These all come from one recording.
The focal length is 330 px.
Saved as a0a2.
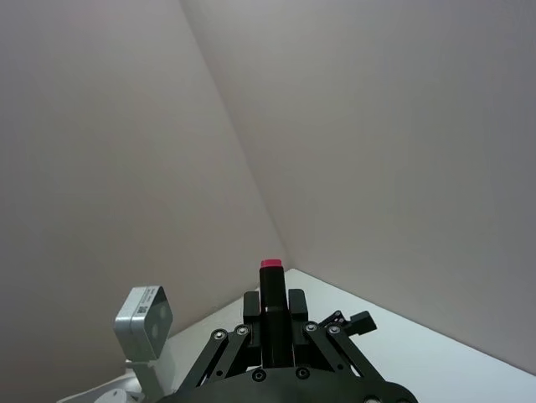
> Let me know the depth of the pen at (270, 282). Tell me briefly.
Roughly 6.3 inches from the viewpoint.
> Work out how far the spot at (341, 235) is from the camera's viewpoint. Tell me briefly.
25.1 inches or so.
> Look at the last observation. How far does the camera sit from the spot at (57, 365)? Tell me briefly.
That's 28.6 inches.
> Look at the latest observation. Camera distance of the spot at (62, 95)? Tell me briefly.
Roughly 27.2 inches from the viewpoint.
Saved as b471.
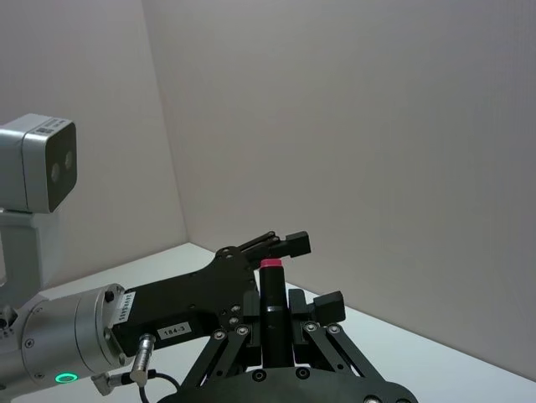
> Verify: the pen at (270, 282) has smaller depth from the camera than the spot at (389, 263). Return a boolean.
True
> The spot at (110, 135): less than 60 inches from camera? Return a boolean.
True
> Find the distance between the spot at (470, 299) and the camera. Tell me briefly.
13.9 inches or so.
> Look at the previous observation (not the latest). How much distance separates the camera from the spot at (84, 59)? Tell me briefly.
About 27.6 inches from the camera.
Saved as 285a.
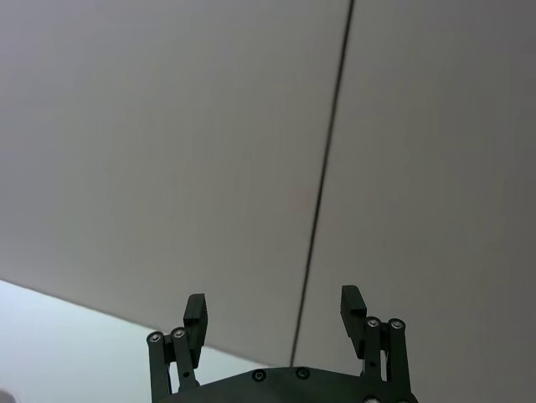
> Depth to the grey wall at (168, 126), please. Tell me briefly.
I'd estimate 15.0 inches.
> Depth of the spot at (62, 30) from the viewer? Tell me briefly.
Roughly 14.8 inches from the viewpoint.
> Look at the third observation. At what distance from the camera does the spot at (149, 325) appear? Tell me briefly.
The spot at (149, 325) sits about 20.6 inches away.
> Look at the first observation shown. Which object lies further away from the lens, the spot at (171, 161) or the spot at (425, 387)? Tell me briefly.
That would be the spot at (171, 161).
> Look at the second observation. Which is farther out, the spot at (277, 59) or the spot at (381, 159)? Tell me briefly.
The spot at (277, 59) is further away.
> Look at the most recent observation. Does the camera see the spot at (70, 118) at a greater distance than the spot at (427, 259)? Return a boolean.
True
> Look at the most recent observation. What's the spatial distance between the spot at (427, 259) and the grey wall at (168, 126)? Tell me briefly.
12.6 inches or so.
